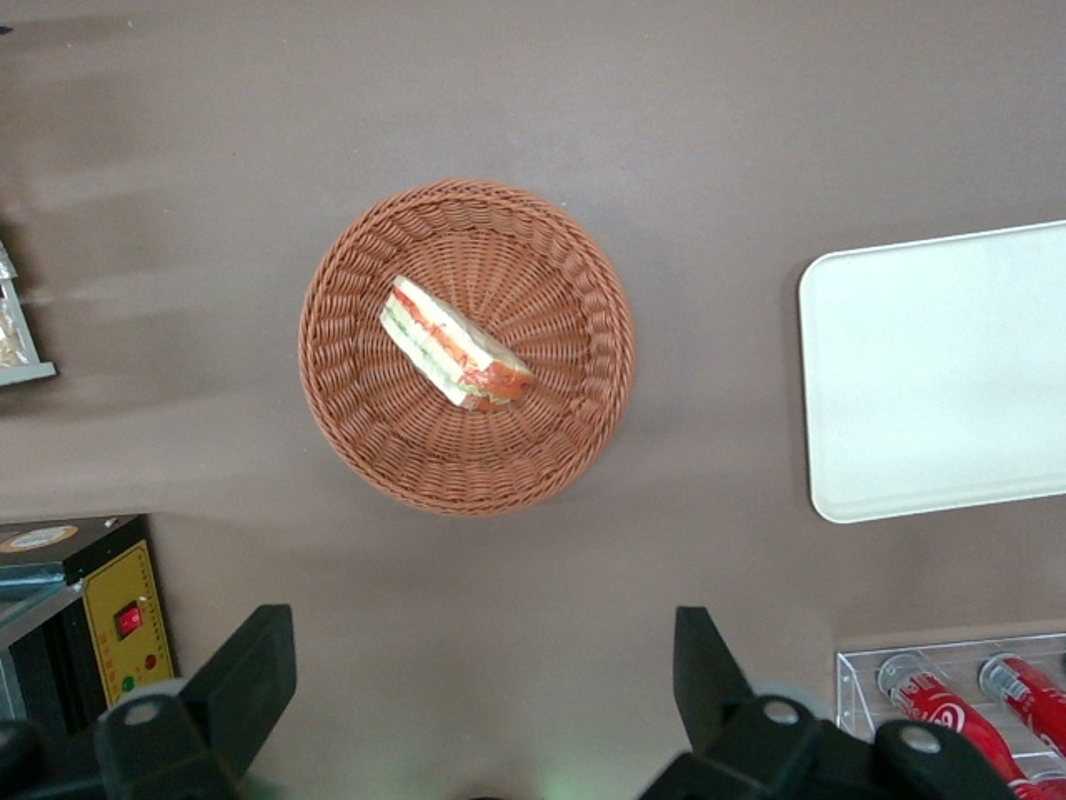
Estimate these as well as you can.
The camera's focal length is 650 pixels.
Should I tell someone to clear more table space for the basket located at (x=360, y=449) than for the sandwich? Answer: Yes
To describe the basket located at (x=360, y=449) compared to the sandwich in real life, which word is inaccurate, bigger or smaller? Answer: Smaller
